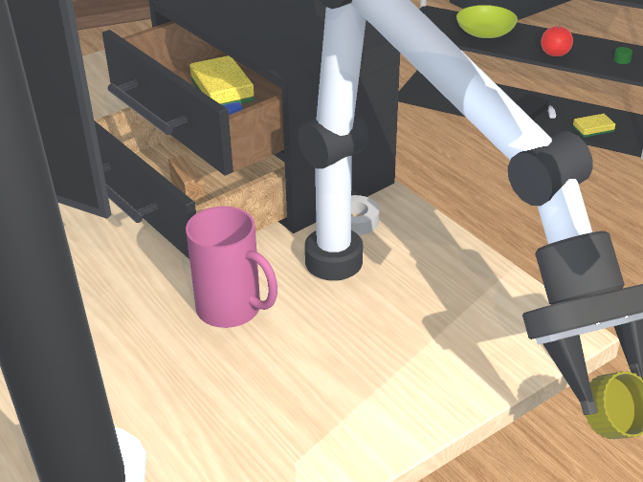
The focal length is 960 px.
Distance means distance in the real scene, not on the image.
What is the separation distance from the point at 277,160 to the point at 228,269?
10.38 inches

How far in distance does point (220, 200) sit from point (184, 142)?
92mm

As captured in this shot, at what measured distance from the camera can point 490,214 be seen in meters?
2.314

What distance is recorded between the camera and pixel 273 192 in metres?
1.174

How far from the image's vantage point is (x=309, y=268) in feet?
3.727

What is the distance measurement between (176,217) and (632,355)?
535mm

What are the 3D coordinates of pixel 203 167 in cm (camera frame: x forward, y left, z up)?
(129.8, 16.1, 10.0)

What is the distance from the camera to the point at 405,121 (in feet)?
8.721

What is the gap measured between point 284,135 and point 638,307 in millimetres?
460

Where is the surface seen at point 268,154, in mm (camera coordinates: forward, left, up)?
(1137, 63, 103)

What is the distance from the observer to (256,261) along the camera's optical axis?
1.014m

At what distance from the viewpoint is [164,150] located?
1334 mm

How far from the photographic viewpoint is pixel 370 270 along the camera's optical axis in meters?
1.147

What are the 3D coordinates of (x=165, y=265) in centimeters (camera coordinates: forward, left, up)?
(115.9, 19.0, -3.0)

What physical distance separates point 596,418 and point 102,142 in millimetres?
698

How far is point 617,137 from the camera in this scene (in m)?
2.561

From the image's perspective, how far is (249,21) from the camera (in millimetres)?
1199
